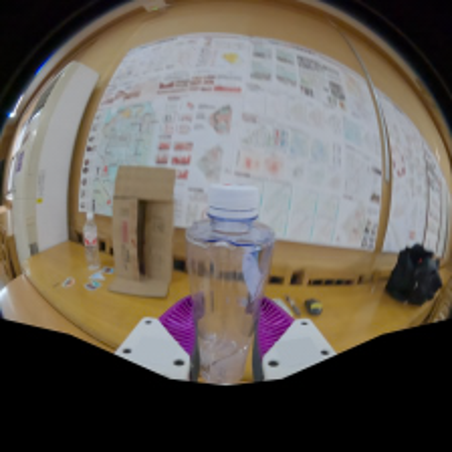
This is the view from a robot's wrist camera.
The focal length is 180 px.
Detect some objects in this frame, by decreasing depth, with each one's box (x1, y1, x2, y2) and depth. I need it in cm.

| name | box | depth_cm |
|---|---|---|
| paper poster | [79, 34, 381, 250] | 63.1 |
| cardboard box | [109, 165, 176, 297] | 52.1 |
| clear plastic bottle | [83, 212, 99, 270] | 51.8 |
| tape measure | [305, 299, 323, 315] | 49.5 |
| small card | [85, 280, 101, 291] | 45.4 |

